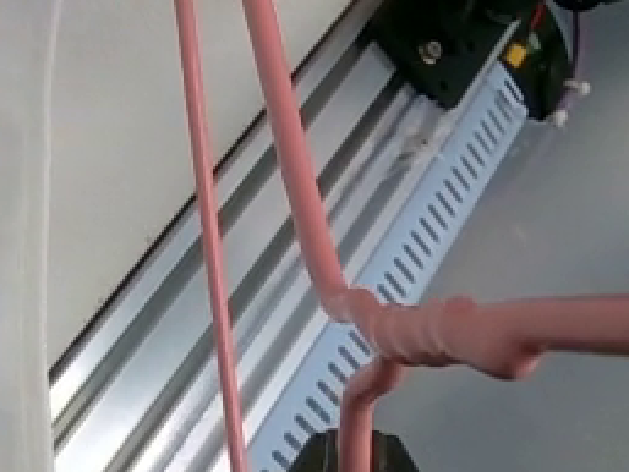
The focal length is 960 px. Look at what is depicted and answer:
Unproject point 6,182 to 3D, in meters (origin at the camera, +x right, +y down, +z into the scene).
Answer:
(-0.124, -0.021, 0.397)

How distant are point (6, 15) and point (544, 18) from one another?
1.186 ft

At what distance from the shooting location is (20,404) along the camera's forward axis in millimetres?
379

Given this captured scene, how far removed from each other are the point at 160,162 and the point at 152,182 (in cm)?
1.1

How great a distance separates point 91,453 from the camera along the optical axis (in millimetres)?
391

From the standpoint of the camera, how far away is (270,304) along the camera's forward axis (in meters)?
0.46

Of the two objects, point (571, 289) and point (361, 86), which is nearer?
point (361, 86)

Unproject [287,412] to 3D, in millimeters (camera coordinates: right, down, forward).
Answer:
(-13, 84, 454)

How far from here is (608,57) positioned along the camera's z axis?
0.69m

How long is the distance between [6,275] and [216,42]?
6.25 inches

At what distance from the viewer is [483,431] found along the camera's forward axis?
53.4cm

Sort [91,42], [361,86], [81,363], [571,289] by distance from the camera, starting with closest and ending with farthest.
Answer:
[81,363] → [91,42] → [361,86] → [571,289]

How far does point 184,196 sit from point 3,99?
3.46 inches

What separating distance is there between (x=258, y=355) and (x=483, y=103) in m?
0.23

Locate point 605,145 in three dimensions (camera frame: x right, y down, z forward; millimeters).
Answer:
(202, -62, 666)

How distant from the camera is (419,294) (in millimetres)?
526

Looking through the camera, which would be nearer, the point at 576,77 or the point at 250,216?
the point at 250,216

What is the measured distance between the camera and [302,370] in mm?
464

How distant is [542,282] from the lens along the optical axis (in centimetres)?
59.3

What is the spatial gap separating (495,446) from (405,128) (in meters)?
0.19

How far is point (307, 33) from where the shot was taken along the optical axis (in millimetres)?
515

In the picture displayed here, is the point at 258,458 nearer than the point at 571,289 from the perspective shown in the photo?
Yes

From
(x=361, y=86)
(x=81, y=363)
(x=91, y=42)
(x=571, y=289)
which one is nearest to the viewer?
(x=81, y=363)
